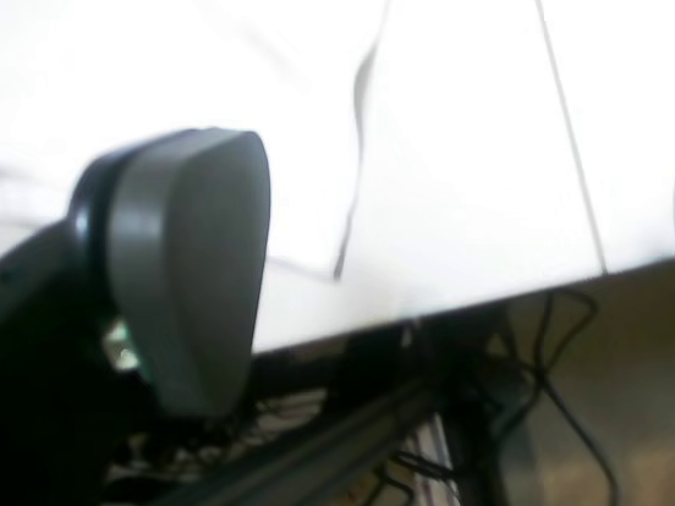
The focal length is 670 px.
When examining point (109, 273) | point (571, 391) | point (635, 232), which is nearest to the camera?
point (109, 273)

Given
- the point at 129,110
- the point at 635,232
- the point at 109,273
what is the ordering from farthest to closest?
the point at 129,110, the point at 635,232, the point at 109,273

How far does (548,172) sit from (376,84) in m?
0.057

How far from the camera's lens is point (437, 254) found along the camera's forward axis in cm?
18.8

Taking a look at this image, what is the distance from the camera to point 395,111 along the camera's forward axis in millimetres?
192

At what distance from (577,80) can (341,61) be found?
2.71 inches

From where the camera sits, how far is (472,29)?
0.181 m

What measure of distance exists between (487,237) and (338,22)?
0.077 metres

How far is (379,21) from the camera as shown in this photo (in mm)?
192

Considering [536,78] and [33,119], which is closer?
[536,78]

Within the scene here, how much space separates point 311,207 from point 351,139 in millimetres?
23

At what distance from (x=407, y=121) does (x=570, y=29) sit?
0.169 feet

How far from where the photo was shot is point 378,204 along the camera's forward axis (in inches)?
7.69

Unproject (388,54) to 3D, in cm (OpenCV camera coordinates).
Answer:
(1.5, -5.7, 19.2)

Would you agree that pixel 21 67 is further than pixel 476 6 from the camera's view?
Yes

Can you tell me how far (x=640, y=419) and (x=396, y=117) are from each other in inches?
29.97

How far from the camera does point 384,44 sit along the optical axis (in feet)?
0.630

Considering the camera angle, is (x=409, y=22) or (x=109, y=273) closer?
(x=109, y=273)

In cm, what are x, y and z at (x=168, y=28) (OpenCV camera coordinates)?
(-5.2, -7.1, 22.4)

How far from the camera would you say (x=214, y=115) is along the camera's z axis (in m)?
0.218

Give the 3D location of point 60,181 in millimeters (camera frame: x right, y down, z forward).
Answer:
(-90, -24, 245)

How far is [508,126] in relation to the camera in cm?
17.8

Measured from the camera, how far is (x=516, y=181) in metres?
0.177
